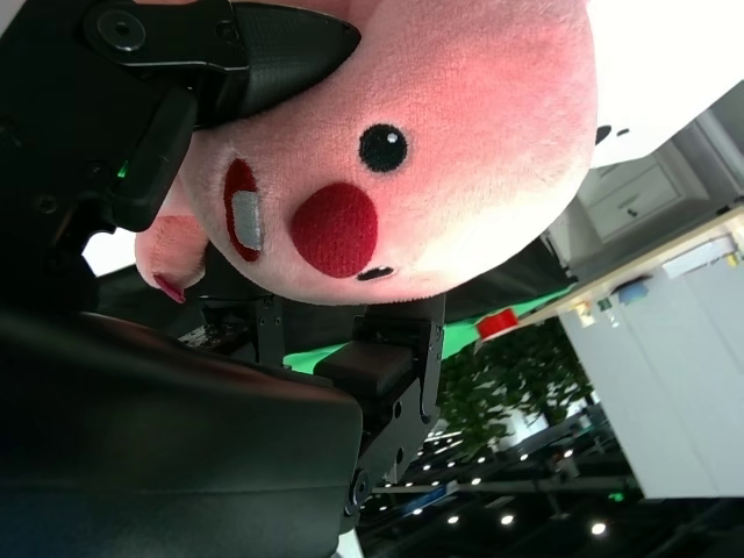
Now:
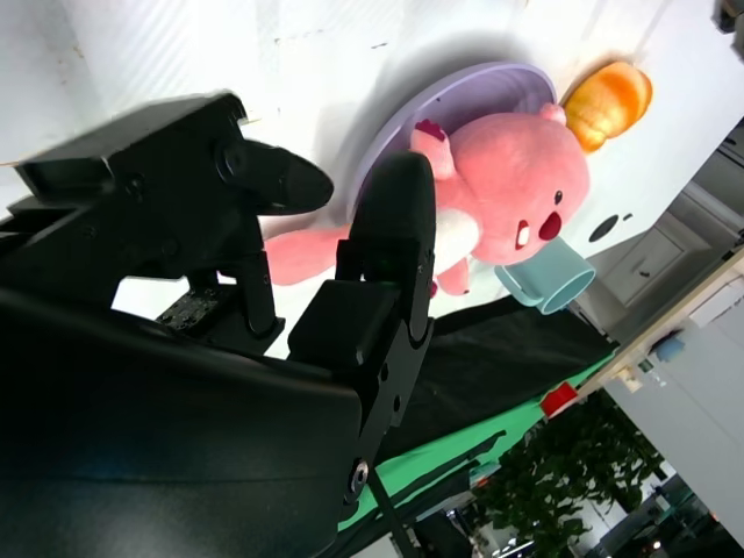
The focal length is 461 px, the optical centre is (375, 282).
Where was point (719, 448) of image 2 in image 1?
[646, 392]
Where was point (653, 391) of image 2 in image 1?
[604, 329]
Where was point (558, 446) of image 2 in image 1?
[504, 359]
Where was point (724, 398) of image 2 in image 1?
[668, 349]
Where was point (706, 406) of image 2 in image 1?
[648, 353]
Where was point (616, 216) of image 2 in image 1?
[609, 128]
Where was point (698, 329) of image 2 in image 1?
[666, 279]
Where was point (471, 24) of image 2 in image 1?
out of view
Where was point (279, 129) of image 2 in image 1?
out of view
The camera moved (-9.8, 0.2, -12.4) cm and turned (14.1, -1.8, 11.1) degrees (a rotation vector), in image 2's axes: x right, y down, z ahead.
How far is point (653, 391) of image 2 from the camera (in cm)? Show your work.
Same point in image 1: (604, 329)
Lens distortion: small
With the camera's turn undone = (604, 329) rotated by (-14.1, 1.8, -11.1) degrees = (650, 399)
Disparity in y = 399 - 391 = 8 px, too small to triangulate
Depth ≈ 222.6 cm
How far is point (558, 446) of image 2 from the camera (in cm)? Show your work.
Same point in image 1: (504, 359)
Lens distortion: small
With the camera's turn undone = (504, 359) rotated by (-14.1, 1.8, -11.1) degrees = (554, 453)
Disparity in y = 453 - 446 = 7 px, too small to triangulate
Depth ≈ 445.1 cm
